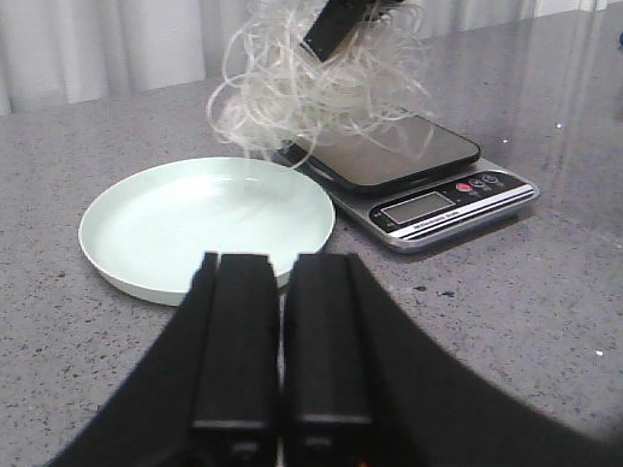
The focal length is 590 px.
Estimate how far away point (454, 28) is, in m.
1.01
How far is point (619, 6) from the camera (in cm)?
114.6
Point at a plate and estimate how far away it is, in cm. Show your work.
Position in the image: (146, 232)
Opposite edges: (83, 250), (330, 205)
Size in pixels = √((330 − 83)² + (250 − 205)²) = 251 px
Real size ≈ 17.7 cm
Distance = focal length × real size ÷ size in pixels = 590 × 17.7 ÷ 251 = 41.6 cm
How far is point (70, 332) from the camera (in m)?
0.35
